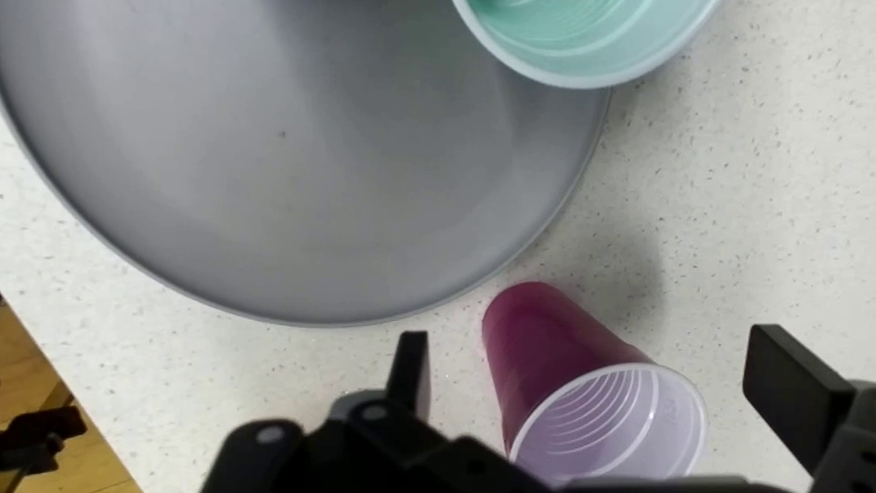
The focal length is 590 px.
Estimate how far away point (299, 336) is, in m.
0.33
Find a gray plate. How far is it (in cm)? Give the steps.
Position in the image: (317, 218)
Endpoints: (32, 163), (587, 163)
Apparent size = 587 - 32 = 555 px
Real size: about 25.5 cm
Distance from the camera = focal length * real size / apparent size = 590 * 25.5 / 555 = 27.1 cm
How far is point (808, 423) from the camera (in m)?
0.13
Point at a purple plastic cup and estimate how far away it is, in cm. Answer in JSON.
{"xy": [580, 380], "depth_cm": 23.1}
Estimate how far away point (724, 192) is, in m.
0.35
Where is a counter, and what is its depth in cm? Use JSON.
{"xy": [771, 201], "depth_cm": 36.2}
